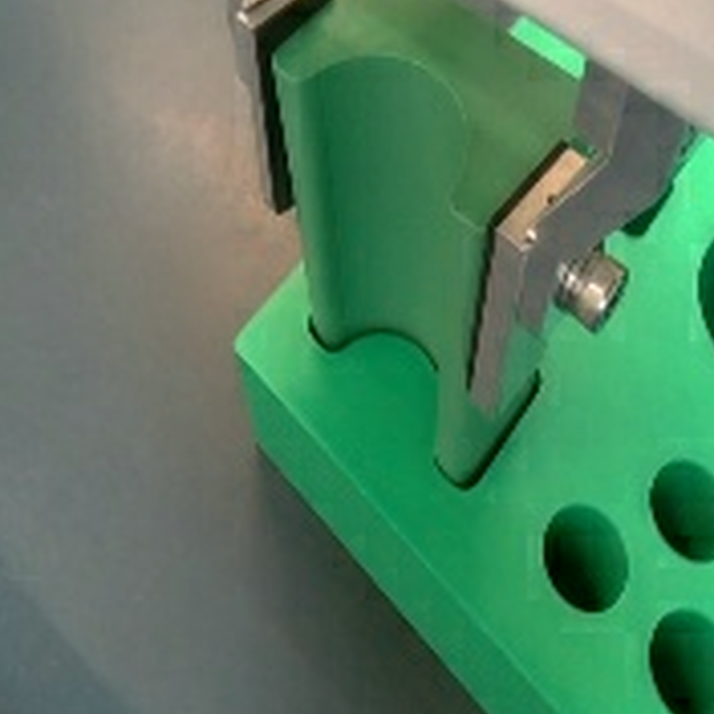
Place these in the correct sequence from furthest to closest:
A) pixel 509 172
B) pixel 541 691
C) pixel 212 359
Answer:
1. pixel 212 359
2. pixel 541 691
3. pixel 509 172

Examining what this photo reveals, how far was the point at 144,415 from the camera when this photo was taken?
0.236 m

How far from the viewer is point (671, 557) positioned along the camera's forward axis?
170 millimetres

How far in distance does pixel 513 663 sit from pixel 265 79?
0.124 m

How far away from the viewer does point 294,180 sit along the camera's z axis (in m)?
0.164

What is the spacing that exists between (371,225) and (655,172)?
3.32 inches

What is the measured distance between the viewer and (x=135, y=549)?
216 millimetres

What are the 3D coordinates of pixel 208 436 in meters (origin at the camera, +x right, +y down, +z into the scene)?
(-0.055, 0.022, 0.233)

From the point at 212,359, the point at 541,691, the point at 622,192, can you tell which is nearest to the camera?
the point at 622,192

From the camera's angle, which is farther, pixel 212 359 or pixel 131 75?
pixel 131 75

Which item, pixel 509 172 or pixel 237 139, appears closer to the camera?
pixel 509 172

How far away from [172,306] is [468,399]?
147 millimetres

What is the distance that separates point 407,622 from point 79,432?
131mm

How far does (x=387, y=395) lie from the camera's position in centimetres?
19.0

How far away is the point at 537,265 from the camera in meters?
0.114

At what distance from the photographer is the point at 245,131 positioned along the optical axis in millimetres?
293

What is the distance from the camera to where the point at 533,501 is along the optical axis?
0.178 m

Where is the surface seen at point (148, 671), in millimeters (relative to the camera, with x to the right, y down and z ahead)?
(-68, 76, 200)

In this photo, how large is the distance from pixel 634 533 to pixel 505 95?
0.098 m

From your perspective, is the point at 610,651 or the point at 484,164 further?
the point at 610,651

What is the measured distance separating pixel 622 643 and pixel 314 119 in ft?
0.413

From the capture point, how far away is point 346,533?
20.5cm

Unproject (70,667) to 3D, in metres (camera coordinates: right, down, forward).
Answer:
(-0.093, 0.076, 0.200)
